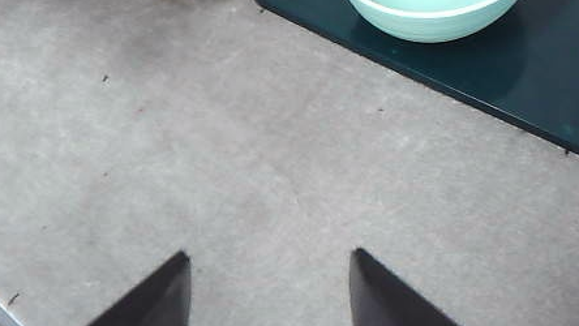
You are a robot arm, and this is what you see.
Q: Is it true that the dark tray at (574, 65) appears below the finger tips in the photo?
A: no
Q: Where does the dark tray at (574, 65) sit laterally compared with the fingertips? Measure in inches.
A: 6.9 right
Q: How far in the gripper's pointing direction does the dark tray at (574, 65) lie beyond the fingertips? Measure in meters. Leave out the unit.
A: 0.223
